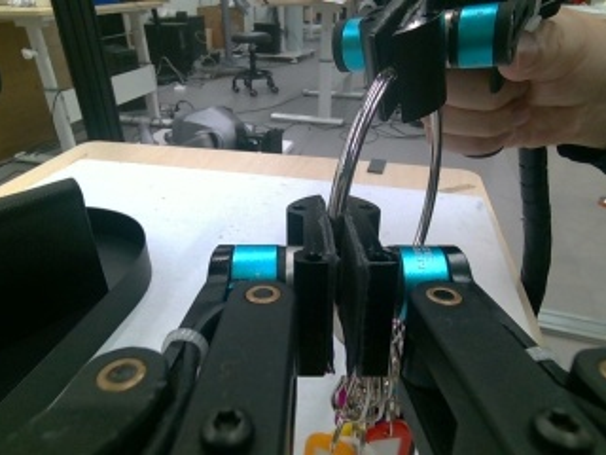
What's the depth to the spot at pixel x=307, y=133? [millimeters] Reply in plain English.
The spot at pixel x=307, y=133 sits about 2571 mm away.
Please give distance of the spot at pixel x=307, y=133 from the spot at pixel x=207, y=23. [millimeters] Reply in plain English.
About 2094 mm, straight-line.
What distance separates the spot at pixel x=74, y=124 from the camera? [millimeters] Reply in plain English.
1975 mm from the camera.
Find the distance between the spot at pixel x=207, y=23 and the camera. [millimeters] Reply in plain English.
It's roughly 3861 mm from the lens.
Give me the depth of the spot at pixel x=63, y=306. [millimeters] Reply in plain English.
The spot at pixel x=63, y=306 sits about 275 mm away.
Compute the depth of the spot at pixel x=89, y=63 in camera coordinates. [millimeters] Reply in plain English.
It's 1156 mm away.
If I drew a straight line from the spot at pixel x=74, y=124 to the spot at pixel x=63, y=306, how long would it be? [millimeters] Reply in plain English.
Straight line: 2032 mm.
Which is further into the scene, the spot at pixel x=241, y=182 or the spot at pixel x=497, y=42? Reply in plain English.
The spot at pixel x=241, y=182 is further.
